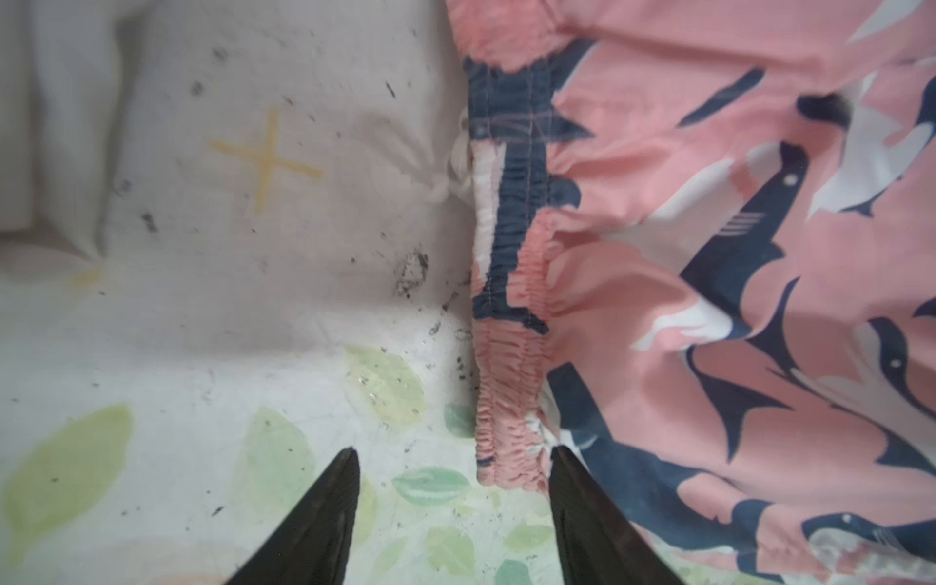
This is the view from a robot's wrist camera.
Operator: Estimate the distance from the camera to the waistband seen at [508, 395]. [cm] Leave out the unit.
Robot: 12.4
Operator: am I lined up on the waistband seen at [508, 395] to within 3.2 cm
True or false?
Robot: true
